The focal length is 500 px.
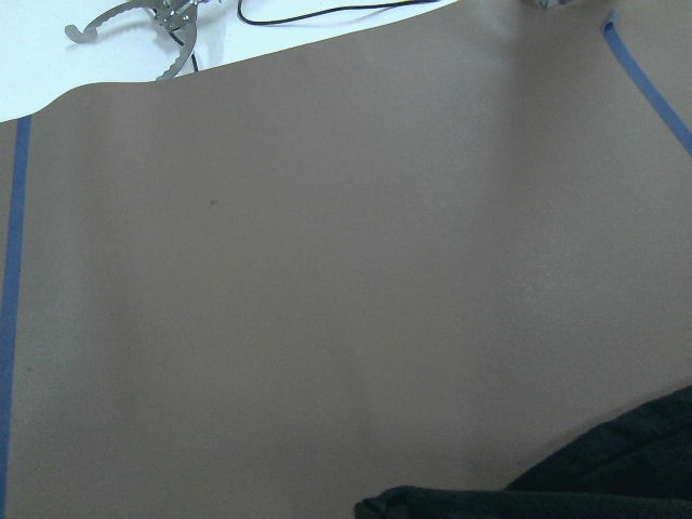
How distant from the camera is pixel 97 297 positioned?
10.89 inches

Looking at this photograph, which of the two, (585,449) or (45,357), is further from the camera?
(45,357)

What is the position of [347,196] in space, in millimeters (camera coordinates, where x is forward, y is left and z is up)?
(295, -1, 39)

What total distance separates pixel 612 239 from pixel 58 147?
0.34m

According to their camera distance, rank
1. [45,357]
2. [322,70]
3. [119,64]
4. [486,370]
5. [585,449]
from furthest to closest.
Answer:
[119,64]
[322,70]
[45,357]
[486,370]
[585,449]

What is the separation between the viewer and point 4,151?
33.5cm

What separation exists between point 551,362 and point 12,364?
0.27 meters

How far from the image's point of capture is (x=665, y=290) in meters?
0.25

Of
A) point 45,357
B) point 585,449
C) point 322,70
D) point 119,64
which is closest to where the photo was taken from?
point 585,449

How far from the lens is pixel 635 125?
300 millimetres

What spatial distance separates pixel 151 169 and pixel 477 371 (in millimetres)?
229

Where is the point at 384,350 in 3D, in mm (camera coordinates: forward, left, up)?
(249, -19, -44)

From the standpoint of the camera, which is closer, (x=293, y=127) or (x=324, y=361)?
(x=324, y=361)

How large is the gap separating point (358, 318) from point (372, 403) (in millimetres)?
44

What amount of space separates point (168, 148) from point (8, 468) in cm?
19.7

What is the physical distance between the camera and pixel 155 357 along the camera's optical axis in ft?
0.84

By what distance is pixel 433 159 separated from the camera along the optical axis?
302 millimetres

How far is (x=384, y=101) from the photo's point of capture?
32.8 cm

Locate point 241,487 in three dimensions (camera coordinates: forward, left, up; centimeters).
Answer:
(22.4, 4.7, -10.0)

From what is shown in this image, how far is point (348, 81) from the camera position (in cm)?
33.8

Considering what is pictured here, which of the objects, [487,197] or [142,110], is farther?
[142,110]

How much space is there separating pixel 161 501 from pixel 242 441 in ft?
0.14

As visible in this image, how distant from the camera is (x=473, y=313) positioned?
25.4 centimetres
